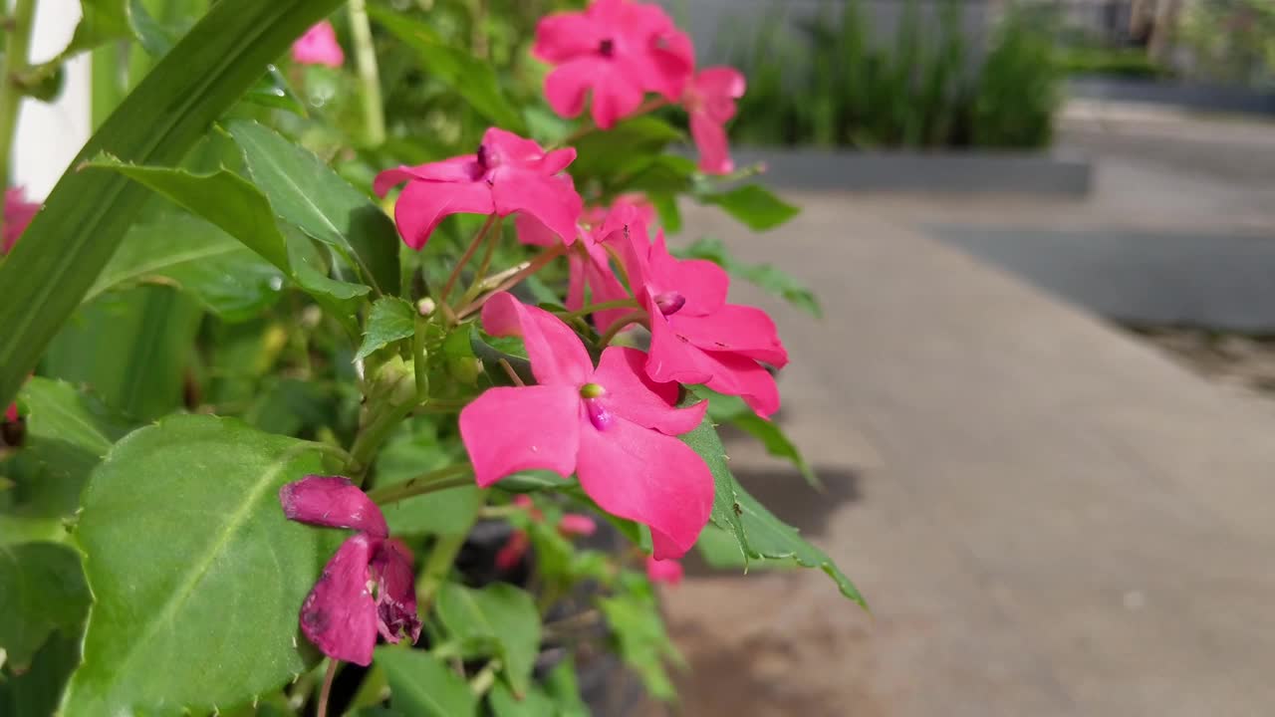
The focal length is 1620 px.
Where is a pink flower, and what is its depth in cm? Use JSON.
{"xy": [591, 429], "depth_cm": 20.5}
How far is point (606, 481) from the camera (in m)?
0.200
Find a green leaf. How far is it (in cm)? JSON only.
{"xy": [194, 570], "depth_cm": 20.7}
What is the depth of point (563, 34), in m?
0.368
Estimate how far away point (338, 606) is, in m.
0.214
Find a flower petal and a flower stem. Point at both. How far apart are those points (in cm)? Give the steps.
Flower petal: pixel (647, 482), depth ≈ 20.2 cm
Flower stem: pixel (424, 484), depth ≈ 26.2 cm
Gap in the image plane ≈ 3.6 cm
Depth gap = 26.2 - 20.2 = 6.0 cm
Total distance = sqrt(gap in the image plane^2 + depth gap^2) = sqrt(3.6^2 + 6.0^2) = 7.0 cm
